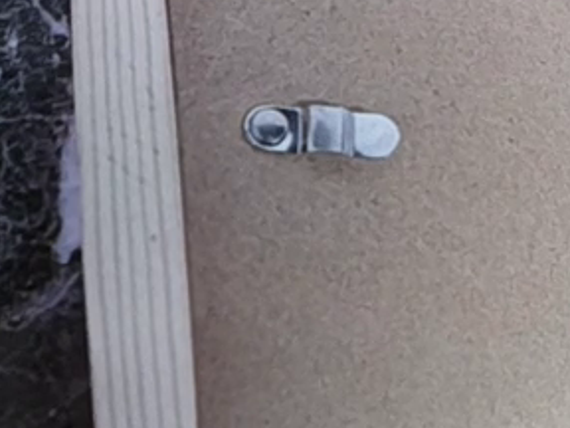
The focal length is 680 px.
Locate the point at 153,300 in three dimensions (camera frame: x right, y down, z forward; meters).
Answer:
(-0.019, 0.012, 0.096)

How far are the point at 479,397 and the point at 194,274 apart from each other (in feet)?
0.173

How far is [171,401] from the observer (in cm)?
9.4

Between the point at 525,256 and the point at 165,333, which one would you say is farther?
the point at 525,256

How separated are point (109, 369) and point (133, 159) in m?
0.031

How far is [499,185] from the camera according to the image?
11.9cm

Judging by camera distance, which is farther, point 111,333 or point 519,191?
point 519,191

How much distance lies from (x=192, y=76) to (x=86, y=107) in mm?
19

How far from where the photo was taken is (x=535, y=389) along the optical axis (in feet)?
0.372

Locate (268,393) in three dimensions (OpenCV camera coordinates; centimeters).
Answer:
(-0.2, 2.8, 10.4)

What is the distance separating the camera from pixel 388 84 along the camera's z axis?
11.8 cm

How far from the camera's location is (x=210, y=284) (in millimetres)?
105

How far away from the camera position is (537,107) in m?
0.124

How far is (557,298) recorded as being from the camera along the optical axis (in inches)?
4.63

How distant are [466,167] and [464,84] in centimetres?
1.6

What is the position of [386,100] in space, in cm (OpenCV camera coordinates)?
(1.8, -2.0, 11.7)

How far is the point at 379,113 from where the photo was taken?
116mm

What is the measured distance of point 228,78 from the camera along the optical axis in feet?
0.369

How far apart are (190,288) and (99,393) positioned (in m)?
0.021
